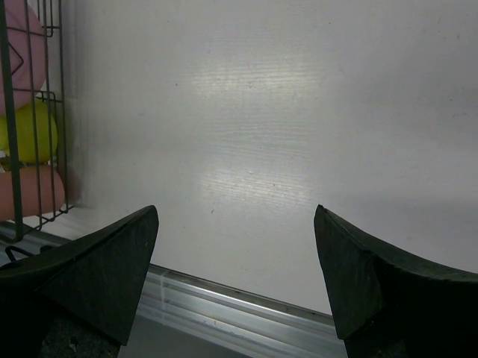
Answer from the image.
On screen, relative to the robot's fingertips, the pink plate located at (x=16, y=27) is higher.
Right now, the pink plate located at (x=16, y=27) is 44.1 cm from the gripper tips.
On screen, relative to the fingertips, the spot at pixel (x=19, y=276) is lower.
